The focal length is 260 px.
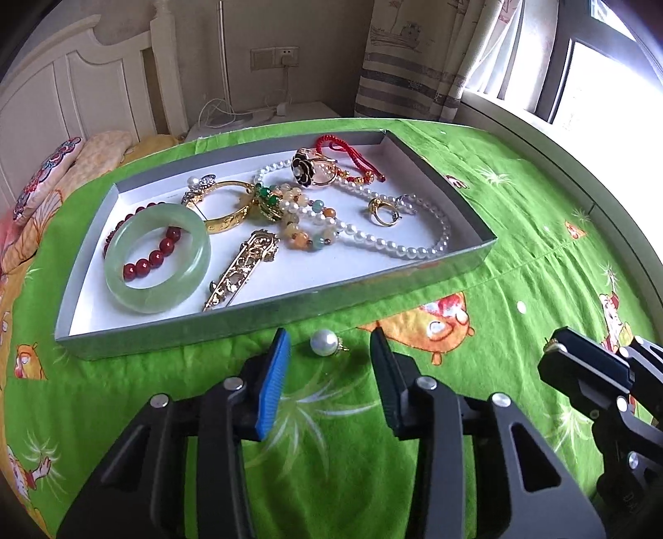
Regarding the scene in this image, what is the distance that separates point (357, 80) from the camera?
81.8cm

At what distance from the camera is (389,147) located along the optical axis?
0.23 m

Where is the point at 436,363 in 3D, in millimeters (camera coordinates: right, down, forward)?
(58, 49, 124)

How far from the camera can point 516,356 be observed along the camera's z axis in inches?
4.88

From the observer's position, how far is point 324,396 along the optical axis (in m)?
0.11

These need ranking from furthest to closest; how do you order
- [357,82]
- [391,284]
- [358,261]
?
[357,82], [358,261], [391,284]

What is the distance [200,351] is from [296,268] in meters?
0.07

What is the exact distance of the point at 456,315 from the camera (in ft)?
0.47

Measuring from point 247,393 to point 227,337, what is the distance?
60 millimetres

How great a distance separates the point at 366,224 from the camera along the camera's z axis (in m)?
0.18

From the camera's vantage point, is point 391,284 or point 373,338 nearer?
point 373,338

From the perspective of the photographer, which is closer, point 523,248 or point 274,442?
point 274,442

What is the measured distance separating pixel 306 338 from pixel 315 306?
0.063ft

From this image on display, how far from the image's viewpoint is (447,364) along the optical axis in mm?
123

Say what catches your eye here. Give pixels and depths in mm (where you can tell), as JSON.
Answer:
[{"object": "loose pearl earring", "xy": [325, 342], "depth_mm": 119}, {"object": "jade bangle", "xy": [158, 257]}, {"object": "grey tray", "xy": [265, 315], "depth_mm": 118}, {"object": "pearl necklace", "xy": [396, 248]}]

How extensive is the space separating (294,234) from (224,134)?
238 millimetres

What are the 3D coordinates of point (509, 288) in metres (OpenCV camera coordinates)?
(0.133, 0.011, 0.155)

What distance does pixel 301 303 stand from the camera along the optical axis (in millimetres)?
118
